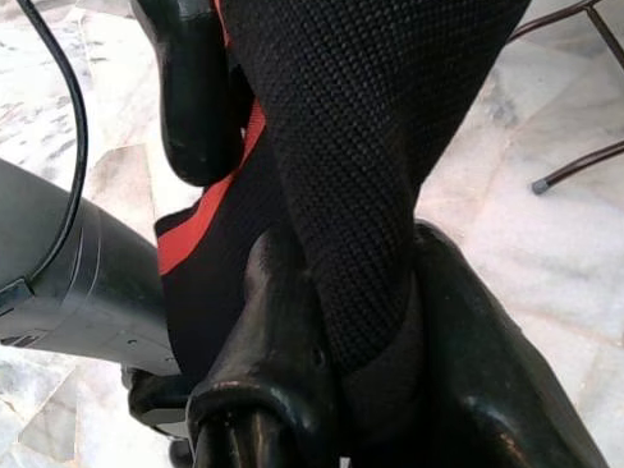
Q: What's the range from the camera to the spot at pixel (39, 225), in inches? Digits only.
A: 9.4
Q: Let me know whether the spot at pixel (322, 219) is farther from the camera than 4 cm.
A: yep
